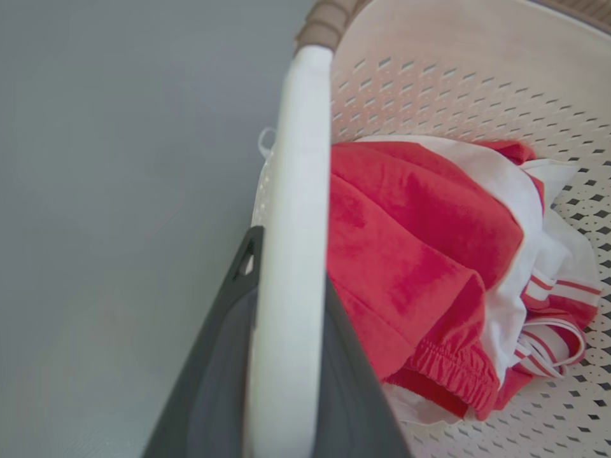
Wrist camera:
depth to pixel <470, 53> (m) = 0.147
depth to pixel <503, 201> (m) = 0.168
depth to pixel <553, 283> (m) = 0.218
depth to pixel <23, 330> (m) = 0.158
